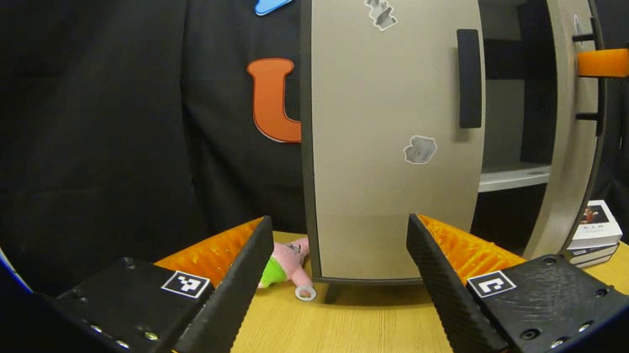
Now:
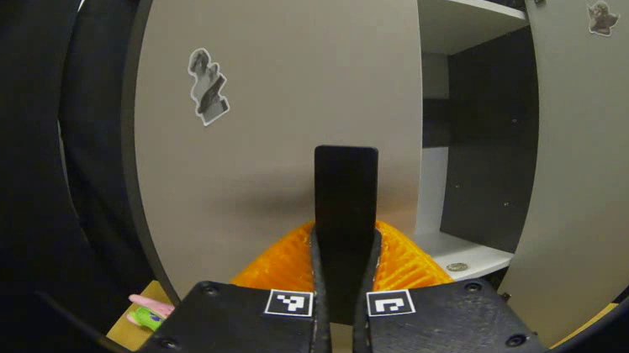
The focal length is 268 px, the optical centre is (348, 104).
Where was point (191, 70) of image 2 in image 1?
[367, 3]
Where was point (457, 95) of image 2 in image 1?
[523, 37]
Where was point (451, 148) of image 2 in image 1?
[525, 81]
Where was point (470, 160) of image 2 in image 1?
[538, 86]
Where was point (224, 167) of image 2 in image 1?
[394, 55]
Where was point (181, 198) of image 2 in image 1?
[363, 78]
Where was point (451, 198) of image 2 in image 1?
[526, 122]
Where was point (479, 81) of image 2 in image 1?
[538, 24]
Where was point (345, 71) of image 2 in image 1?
[454, 4]
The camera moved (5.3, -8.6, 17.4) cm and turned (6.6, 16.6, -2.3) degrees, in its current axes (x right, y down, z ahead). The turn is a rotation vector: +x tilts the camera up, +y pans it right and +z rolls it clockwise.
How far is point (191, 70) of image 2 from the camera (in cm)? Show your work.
In image 1: (367, 3)
Lens distortion: too large to triangulate
Depth by eye ≈ 18.2 cm
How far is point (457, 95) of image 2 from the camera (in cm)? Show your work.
In image 1: (523, 37)
Lens distortion: too large to triangulate
Depth by eye ≈ 51.4 cm
